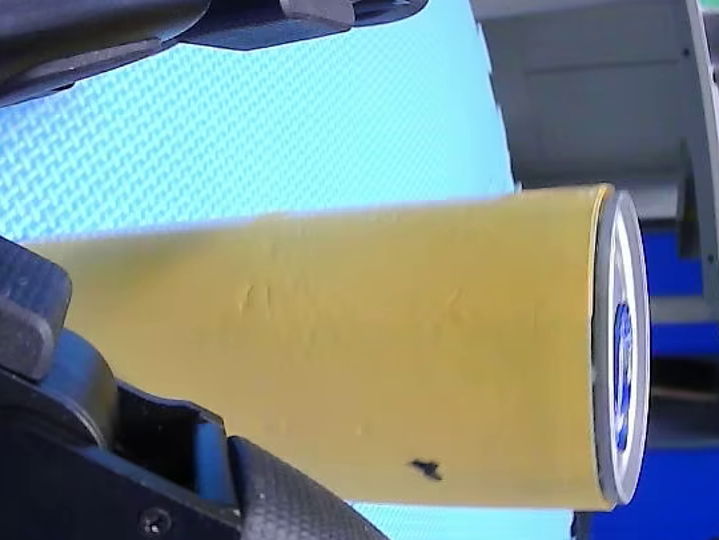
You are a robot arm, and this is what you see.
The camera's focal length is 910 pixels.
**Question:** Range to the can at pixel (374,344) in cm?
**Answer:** 14.9 cm

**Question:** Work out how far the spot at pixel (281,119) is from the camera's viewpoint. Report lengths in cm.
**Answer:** 32.5 cm

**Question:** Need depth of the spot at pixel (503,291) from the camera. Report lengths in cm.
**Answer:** 14.3 cm

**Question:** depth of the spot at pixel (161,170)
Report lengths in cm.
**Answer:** 26.0 cm

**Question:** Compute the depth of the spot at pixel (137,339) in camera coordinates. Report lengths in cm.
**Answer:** 16.6 cm

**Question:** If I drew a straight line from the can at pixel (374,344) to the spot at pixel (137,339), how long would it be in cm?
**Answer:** 4.7 cm

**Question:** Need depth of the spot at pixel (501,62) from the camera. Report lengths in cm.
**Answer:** 235.0 cm

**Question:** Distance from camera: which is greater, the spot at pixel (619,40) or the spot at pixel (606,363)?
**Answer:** The spot at pixel (619,40)

